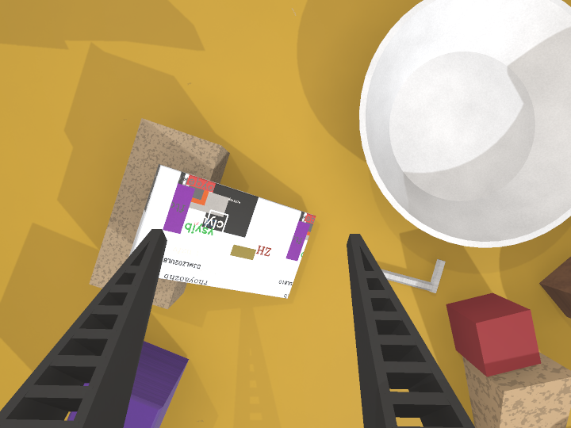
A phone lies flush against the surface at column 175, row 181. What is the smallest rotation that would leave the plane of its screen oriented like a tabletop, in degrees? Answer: about 27 degrees
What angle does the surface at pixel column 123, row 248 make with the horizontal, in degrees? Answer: about 0 degrees
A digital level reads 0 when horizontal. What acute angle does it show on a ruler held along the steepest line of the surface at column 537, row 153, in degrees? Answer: about 46 degrees
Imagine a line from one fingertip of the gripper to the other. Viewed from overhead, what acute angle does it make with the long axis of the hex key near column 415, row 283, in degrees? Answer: about 14 degrees
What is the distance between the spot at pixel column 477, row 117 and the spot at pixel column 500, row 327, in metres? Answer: about 0.122 m
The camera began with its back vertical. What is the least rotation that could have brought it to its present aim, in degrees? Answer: about 87 degrees
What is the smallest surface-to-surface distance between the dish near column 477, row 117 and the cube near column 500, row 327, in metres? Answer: about 0.036 m
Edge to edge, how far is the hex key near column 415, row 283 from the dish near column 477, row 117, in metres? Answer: about 0.024 m
